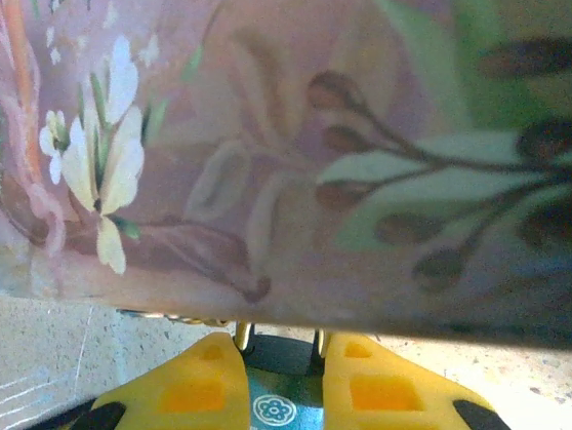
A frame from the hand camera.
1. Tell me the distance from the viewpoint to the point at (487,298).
3.7 cm
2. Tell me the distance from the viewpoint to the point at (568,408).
9.6 cm
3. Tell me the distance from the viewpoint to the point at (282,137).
4.3 cm
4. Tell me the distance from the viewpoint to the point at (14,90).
7.5 cm
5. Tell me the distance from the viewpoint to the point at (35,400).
34.1 cm
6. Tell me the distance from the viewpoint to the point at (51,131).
6.7 cm
